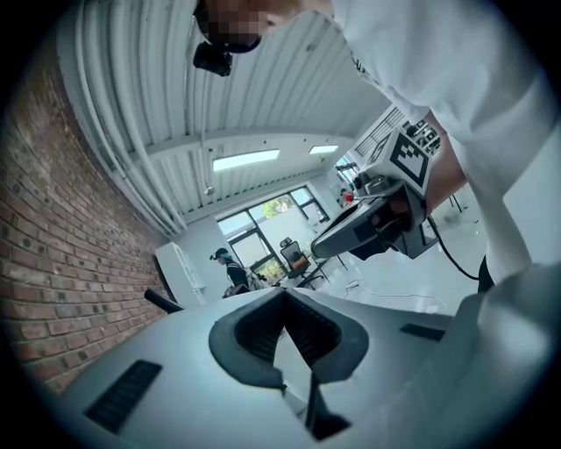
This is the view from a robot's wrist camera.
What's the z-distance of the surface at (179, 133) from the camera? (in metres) 1.20 metres
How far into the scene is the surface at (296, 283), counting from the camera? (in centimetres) 296 centimetres
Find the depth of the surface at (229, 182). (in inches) 109 inches
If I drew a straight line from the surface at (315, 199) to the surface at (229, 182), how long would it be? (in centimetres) 298 centimetres
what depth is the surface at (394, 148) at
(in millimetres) 112 millimetres
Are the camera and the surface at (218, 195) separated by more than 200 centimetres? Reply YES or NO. YES
